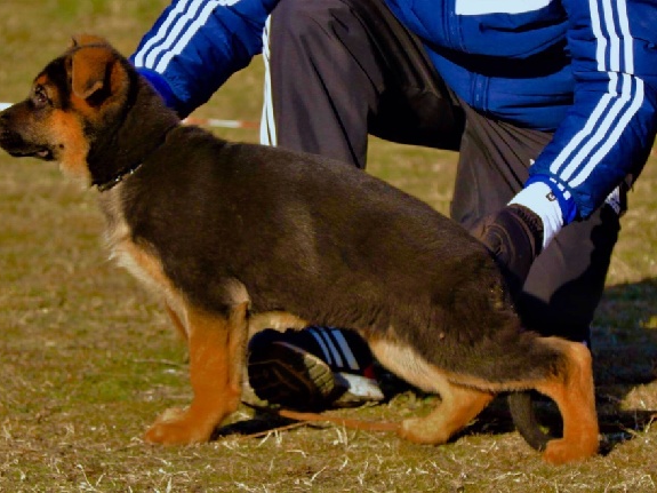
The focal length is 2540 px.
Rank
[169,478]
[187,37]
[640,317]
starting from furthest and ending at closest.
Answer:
[640,317]
[187,37]
[169,478]

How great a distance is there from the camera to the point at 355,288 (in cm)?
810

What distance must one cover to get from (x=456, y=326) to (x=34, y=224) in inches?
407

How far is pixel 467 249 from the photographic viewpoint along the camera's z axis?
26.2 ft

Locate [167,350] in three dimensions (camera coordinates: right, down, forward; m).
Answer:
(-0.75, 0.48, 11.74)

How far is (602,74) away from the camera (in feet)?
28.5

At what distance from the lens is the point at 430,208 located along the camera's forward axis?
8.35 metres

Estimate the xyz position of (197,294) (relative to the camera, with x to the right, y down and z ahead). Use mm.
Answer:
(-428, 156, 8263)

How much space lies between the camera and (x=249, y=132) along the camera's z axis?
1039 inches

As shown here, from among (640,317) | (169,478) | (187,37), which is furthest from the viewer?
(640,317)

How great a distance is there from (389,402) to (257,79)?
2198 cm

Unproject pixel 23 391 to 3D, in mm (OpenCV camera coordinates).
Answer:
(-1229, 584, 10202)

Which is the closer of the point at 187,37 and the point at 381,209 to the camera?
the point at 381,209

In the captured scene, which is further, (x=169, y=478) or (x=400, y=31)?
(x=400, y=31)

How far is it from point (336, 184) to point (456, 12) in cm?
172

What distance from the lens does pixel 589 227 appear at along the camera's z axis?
10.4 m

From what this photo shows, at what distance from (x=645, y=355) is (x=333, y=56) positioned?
232cm

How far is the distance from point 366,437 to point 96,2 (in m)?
29.5

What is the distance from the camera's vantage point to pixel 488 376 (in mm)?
8028

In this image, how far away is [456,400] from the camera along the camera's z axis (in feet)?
27.7

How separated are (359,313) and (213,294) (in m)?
0.48

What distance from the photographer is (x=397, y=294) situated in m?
8.00
